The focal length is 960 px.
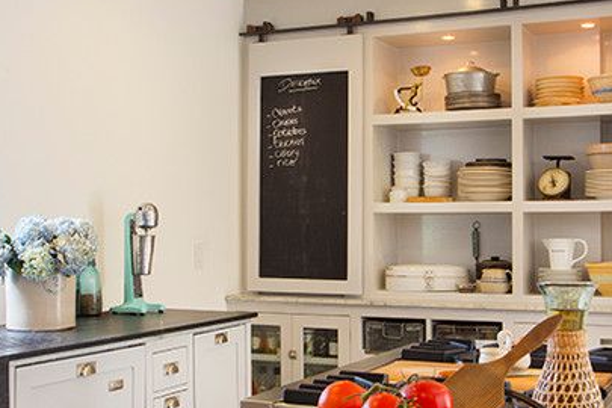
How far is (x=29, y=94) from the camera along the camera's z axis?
153 inches

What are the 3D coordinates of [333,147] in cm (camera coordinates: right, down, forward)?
(15, -30, 511)

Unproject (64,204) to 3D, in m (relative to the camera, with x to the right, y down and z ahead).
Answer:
(-1.00, 0.00, 4.05)

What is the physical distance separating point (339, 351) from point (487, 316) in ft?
2.70

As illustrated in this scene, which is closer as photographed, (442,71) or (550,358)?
(550,358)

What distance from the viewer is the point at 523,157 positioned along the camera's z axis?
471cm

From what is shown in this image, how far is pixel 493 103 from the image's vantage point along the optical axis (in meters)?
4.87

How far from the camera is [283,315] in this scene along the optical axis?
5.15 m

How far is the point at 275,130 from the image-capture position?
208 inches

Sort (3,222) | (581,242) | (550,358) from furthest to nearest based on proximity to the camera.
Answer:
1. (581,242)
2. (3,222)
3. (550,358)

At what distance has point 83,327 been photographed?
3.62 meters

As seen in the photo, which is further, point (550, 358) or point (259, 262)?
point (259, 262)

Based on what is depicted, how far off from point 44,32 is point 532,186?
8.19 ft

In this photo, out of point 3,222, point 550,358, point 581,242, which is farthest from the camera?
point 581,242

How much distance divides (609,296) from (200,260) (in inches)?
81.0

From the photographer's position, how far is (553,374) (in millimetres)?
1556

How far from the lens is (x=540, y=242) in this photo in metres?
4.94

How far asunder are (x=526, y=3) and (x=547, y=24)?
149 millimetres

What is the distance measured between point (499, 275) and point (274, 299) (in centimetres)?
123

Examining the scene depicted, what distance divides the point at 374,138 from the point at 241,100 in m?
0.81

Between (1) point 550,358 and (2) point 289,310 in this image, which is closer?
(1) point 550,358

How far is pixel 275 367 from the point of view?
5.18 metres

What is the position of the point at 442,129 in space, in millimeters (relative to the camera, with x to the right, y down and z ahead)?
(759, -414, 5273)
